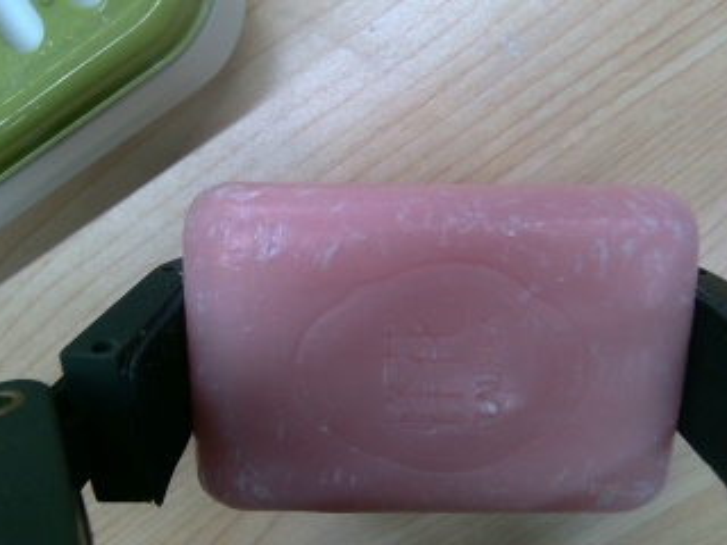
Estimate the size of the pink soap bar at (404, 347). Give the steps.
Physical size ~ 7.1 cm
Opposite edges: (191, 347), (684, 347)
Size in the image = 684 - 191 = 493 px
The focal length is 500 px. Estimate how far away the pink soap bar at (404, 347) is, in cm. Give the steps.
Depth = focal length * physical size / size in the image = 500 * 7.1 / 493 = 7.2 cm
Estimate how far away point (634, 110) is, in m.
0.116
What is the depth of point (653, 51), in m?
0.114
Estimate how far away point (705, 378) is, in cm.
7.3
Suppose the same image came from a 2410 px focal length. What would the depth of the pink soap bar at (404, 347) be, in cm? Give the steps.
Depth = focal length * physical size / size in the image = 2410 * 7.1 / 493 = 34.7 cm
